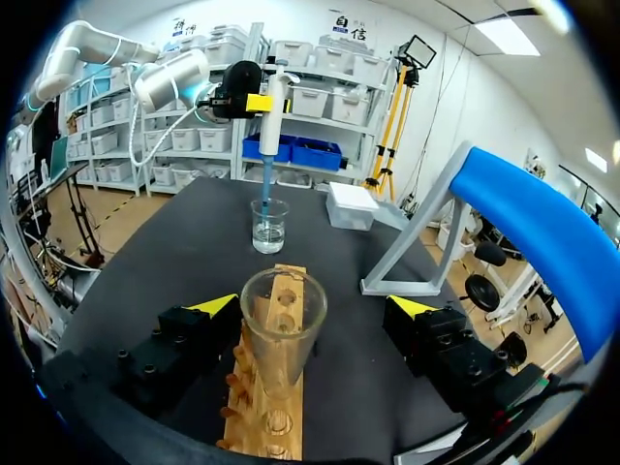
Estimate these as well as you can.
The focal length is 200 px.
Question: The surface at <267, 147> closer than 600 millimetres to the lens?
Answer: Yes.

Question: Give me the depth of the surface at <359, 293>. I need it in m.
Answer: 0.319 metres.

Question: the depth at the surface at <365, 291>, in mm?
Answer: 312 millimetres.

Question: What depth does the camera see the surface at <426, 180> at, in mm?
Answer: 2329 millimetres.

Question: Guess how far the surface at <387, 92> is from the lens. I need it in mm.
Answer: 1328 millimetres.

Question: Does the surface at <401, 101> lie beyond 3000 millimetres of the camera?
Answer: No.

